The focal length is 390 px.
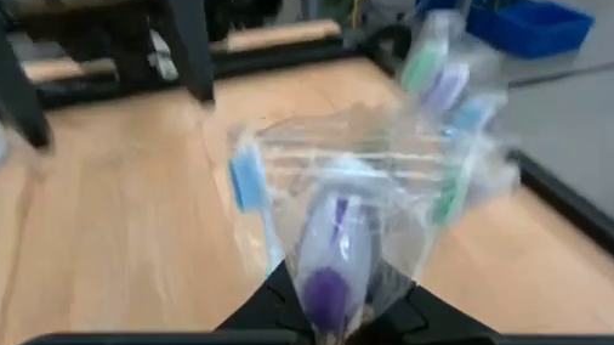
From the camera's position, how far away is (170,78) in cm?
56.4

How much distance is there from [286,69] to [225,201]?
306 millimetres

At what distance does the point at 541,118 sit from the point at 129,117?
85.90 inches

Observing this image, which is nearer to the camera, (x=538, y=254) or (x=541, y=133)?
(x=538, y=254)

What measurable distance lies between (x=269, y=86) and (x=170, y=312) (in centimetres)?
37.4

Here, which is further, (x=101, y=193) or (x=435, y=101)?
(x=101, y=193)

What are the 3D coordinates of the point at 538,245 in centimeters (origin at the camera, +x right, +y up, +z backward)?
(20.3, -6.5, -35.3)

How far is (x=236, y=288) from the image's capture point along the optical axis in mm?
312

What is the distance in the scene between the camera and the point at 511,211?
386 millimetres

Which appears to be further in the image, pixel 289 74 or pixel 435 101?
pixel 289 74

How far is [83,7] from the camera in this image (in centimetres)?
15.5

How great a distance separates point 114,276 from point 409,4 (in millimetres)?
3363

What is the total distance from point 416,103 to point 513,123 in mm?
2112

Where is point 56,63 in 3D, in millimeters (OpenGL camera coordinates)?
(-394, 170, -597)

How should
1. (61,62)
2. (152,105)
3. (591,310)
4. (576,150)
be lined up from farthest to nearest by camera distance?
(576,150), (61,62), (152,105), (591,310)

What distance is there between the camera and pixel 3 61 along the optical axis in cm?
9.9

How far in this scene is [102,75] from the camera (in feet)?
1.824

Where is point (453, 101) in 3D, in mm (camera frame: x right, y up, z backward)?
(77, 37, -213)

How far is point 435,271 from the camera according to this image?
1.082 ft

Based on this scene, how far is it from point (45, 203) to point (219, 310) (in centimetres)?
22.8

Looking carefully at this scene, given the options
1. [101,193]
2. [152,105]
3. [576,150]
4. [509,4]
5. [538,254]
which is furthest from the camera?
[509,4]

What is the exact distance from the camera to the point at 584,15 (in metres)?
2.666

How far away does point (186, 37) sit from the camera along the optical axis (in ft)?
0.385
